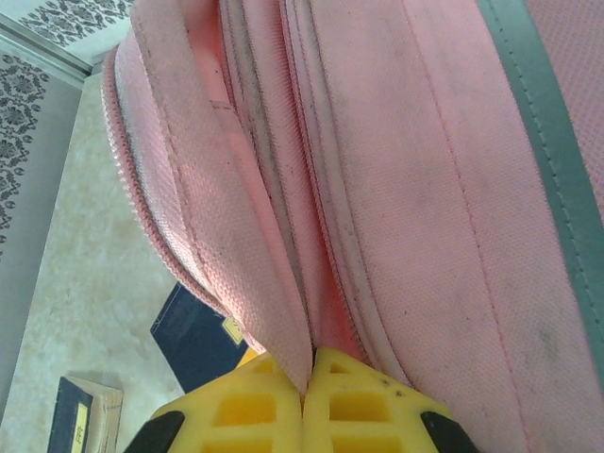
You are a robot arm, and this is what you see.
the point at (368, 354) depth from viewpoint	94mm
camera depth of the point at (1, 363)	625mm
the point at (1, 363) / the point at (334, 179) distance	780mm
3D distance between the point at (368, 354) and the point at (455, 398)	24mm
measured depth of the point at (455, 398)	91mm
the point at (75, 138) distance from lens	639mm
